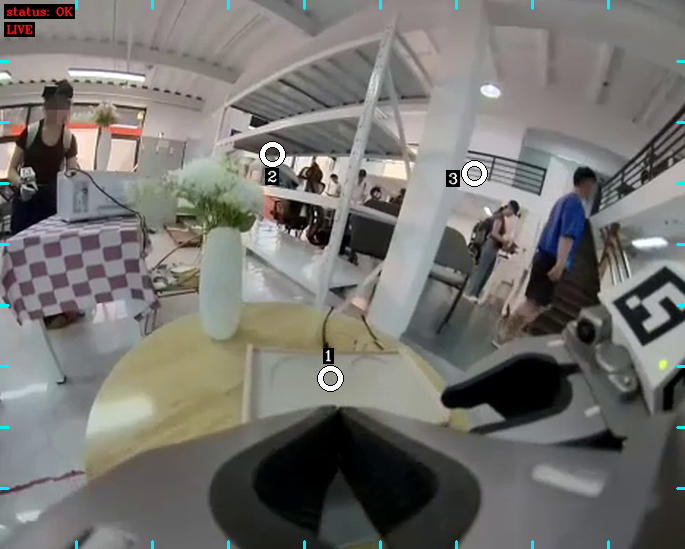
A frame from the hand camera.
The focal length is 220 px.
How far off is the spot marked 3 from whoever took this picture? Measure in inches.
It's 230.3 in away.
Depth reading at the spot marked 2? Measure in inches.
I'd say 85.2 in.
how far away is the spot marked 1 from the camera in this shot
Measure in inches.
Around 10.0 in.
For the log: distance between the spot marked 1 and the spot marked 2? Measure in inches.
Straight line: 97.8 in.
